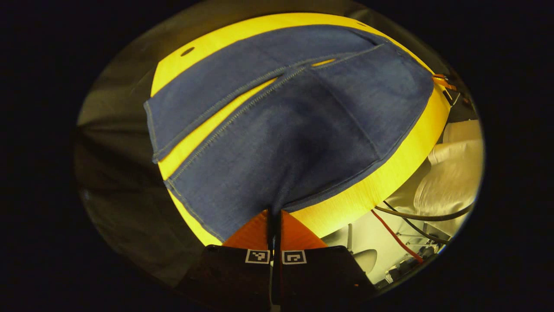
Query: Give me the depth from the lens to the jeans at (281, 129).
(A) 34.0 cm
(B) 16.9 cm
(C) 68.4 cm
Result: B
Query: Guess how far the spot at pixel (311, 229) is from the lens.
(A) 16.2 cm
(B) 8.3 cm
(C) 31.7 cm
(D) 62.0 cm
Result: A
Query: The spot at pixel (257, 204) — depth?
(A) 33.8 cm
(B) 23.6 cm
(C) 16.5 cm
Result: C
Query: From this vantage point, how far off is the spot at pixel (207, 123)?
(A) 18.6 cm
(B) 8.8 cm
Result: A
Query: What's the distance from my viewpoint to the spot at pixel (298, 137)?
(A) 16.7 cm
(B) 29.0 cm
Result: A
